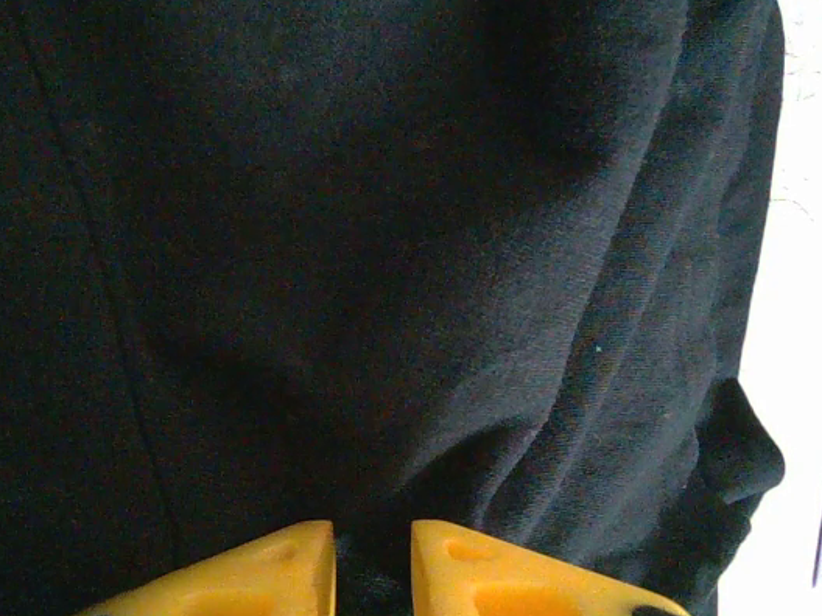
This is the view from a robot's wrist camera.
Q1. How far is the black garment @ x=249, y=246 displaced vertically from the end effector's aim, in the end effector frame?
A1. up 0.046m

Q2. Do we move right or left to line up with the black garment @ x=249, y=246?
A2. left

Q3. Along the approach axis only, how far from the fingertips to the black garment @ x=249, y=246?
A3. 0.009m

